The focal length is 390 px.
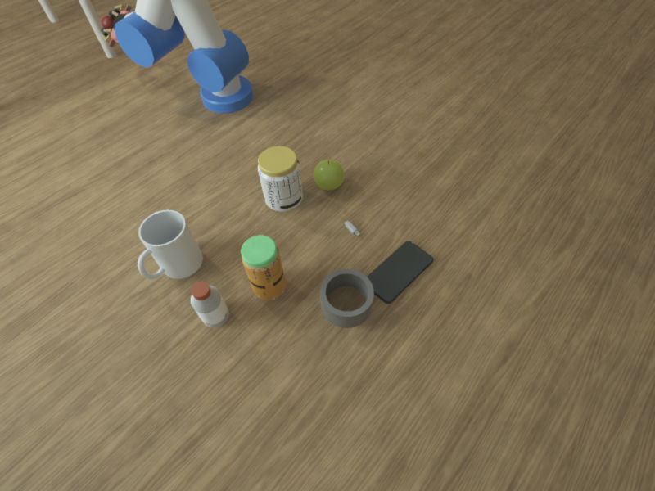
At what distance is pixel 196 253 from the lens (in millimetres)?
759

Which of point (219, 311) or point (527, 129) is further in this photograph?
point (527, 129)

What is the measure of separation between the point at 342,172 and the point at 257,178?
0.208 meters

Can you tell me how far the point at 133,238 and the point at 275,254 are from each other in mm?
376

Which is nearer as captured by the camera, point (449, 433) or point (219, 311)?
point (449, 433)

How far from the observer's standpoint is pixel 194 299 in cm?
64.9

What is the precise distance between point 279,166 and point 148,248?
28.7 cm

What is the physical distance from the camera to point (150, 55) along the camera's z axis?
0.933 meters

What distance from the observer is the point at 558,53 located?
120.4 centimetres

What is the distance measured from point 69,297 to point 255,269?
1.306 feet

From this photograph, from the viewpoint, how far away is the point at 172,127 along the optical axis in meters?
1.043

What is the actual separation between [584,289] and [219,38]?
98.4 cm

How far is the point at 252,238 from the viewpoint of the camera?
66.1cm

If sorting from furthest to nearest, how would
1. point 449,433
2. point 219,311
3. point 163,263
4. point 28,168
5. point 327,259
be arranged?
point 28,168
point 327,259
point 163,263
point 219,311
point 449,433

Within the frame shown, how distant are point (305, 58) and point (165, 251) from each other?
0.827 metres

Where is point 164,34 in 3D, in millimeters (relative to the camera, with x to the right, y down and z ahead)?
(-392, -506, 936)

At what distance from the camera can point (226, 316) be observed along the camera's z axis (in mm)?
710

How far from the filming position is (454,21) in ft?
4.375

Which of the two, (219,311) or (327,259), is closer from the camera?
(219,311)

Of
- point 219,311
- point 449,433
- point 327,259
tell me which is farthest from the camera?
point 327,259

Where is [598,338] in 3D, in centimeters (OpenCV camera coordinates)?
(47.2, 16.2, 68.1)

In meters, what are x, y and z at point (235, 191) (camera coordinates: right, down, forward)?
(-0.213, -0.126, 0.904)

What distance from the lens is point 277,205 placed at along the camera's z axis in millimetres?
843
